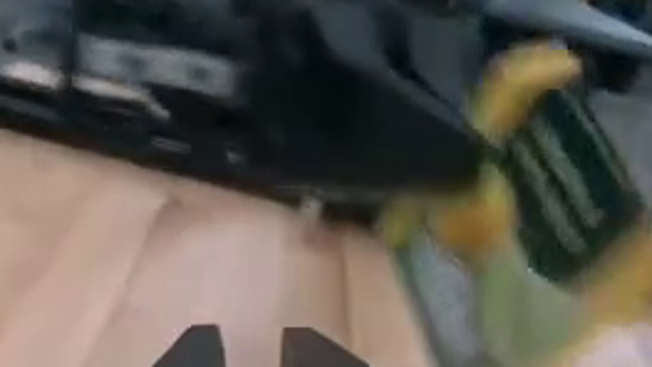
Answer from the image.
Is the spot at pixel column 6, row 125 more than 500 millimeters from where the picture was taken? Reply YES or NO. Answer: YES
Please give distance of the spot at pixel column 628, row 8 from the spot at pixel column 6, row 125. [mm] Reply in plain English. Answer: The vector from the spot at pixel column 628, row 8 to the spot at pixel column 6, row 125 has a length of 5281 millimeters.
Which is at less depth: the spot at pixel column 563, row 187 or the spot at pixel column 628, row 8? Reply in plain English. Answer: The nearer to the camera, of the spot at pixel column 563, row 187 and the spot at pixel column 628, row 8, is the spot at pixel column 563, row 187.
